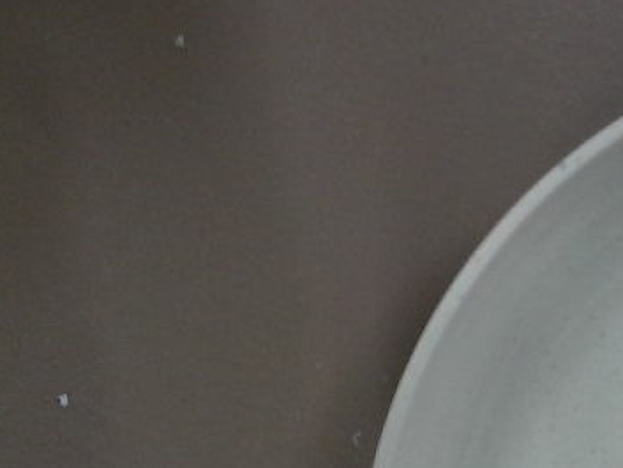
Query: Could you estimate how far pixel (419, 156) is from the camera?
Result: It's about 17.0 cm away.
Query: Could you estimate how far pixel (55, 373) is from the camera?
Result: It's about 17.0 cm away.
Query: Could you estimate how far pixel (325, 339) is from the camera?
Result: It's about 16.7 cm away.
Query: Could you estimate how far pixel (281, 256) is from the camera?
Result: It's about 17.0 cm away.
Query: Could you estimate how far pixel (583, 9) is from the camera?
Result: It's about 17.1 cm away.
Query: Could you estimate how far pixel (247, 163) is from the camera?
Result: It's about 17.2 cm away.
